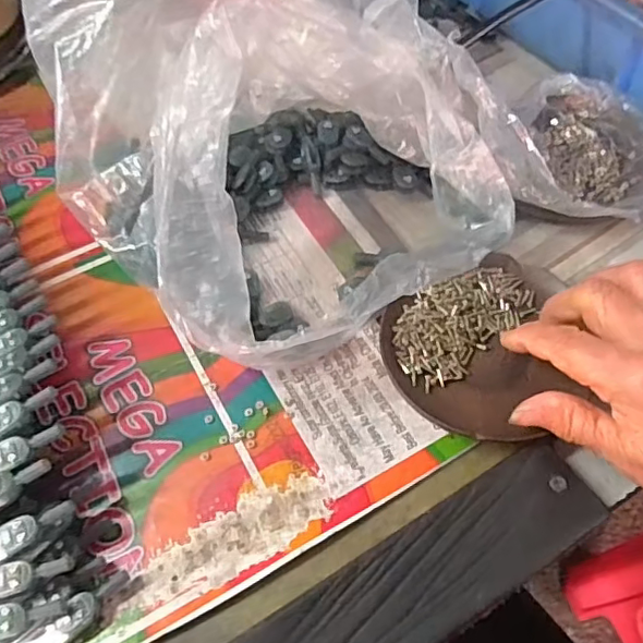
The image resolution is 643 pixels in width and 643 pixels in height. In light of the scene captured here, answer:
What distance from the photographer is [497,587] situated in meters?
0.265

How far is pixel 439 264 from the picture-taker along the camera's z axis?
0.353 m

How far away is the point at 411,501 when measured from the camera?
0.981ft

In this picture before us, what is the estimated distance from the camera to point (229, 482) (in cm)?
31.1

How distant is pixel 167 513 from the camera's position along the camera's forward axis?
305 millimetres

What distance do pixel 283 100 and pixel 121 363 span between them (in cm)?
19.9

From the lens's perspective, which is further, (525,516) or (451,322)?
(451,322)

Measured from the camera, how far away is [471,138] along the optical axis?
0.363 meters

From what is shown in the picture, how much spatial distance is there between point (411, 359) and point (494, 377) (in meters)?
0.046

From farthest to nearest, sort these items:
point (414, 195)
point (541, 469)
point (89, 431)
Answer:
1. point (414, 195)
2. point (89, 431)
3. point (541, 469)

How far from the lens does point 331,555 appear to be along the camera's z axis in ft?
0.941

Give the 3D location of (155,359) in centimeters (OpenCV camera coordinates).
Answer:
(-9.3, 2.2, 35.6)

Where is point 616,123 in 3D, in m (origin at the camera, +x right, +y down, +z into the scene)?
(0.199, -0.133, 0.410)

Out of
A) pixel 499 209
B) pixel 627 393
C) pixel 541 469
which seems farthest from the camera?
pixel 499 209

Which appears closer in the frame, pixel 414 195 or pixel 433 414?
pixel 433 414

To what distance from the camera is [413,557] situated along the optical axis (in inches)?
10.82

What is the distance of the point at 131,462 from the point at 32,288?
111mm

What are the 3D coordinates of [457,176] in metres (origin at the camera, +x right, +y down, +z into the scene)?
(0.083, -0.088, 0.375)

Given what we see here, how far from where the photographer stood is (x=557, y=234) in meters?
0.383

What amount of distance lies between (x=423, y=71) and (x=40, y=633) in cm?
33.8

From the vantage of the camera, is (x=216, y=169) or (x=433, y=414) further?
(x=216, y=169)

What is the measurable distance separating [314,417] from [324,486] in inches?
1.49

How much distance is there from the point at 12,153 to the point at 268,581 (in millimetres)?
357
